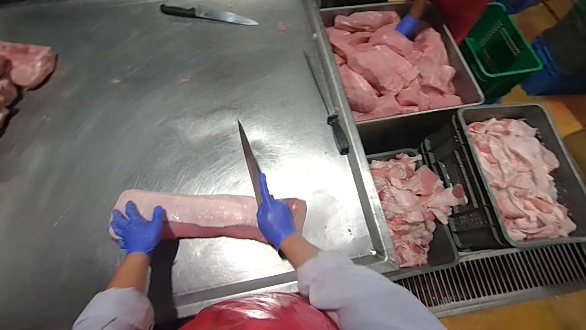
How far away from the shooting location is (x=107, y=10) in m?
0.937

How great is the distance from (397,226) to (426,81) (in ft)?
2.079

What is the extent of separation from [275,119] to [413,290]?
1321 mm

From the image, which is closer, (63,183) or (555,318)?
(63,183)

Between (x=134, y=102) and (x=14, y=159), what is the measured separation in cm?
36.1

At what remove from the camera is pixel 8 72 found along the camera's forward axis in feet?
2.545

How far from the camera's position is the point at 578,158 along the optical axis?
1515 mm

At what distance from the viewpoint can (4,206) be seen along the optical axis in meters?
0.694

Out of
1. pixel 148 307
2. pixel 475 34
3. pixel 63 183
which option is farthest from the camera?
pixel 475 34

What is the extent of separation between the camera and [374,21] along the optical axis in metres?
1.154

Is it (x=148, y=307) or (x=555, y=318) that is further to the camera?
(x=555, y=318)

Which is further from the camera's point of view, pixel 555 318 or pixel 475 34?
pixel 475 34

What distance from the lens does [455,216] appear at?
3.368 feet

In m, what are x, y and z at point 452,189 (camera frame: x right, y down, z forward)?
(0.651, 0.098, 1.035)

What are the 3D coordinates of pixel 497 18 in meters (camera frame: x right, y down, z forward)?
(1.256, -0.902, 1.558)

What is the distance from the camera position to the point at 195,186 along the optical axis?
2.400 feet

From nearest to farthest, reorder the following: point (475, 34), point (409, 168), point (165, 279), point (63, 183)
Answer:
1. point (165, 279)
2. point (63, 183)
3. point (409, 168)
4. point (475, 34)

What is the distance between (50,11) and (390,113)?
136.9cm

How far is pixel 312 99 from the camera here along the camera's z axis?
0.827 meters

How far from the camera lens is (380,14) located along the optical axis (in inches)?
45.98

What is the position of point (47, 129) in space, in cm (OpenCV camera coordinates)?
(-75.1, -10.7, 77.5)

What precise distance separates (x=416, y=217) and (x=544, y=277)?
45.32 inches

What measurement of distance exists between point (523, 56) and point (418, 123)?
75.7 cm
